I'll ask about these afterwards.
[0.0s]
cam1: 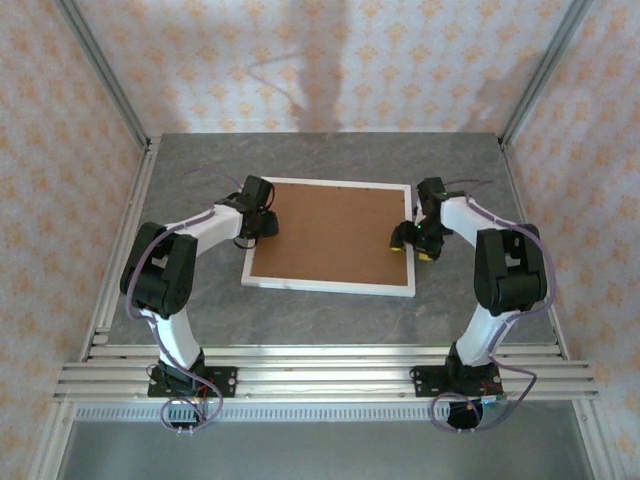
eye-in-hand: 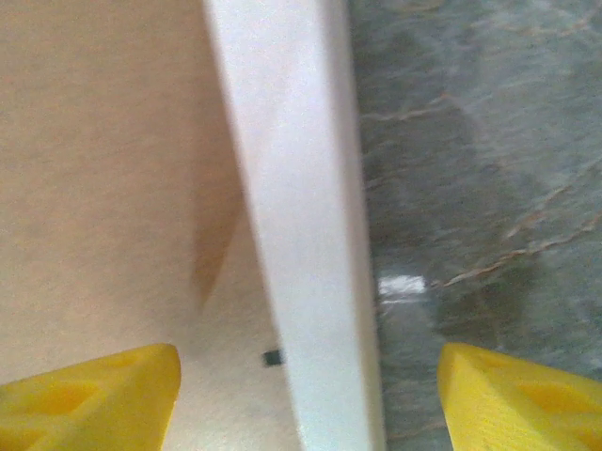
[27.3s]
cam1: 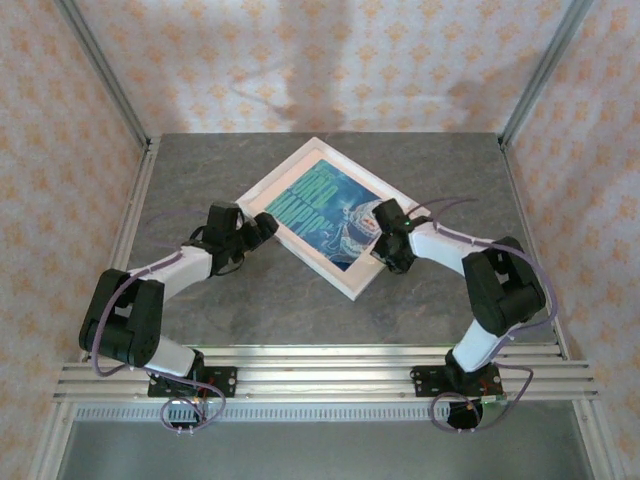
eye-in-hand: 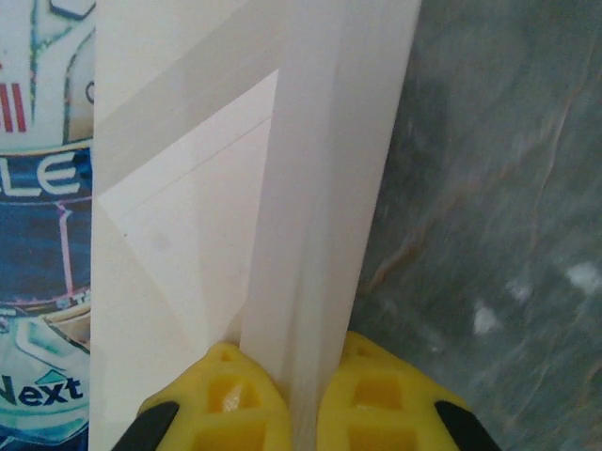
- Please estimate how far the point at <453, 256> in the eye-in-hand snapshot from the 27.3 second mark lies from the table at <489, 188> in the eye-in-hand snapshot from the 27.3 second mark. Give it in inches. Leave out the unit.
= 0.7
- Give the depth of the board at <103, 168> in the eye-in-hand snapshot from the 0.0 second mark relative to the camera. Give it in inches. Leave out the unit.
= 4.0
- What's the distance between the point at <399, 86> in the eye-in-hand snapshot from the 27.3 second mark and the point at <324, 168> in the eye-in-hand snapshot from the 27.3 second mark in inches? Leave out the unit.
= 0.8
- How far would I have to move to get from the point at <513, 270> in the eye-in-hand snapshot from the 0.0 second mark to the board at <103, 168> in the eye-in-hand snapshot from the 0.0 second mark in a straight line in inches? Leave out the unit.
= 4.3
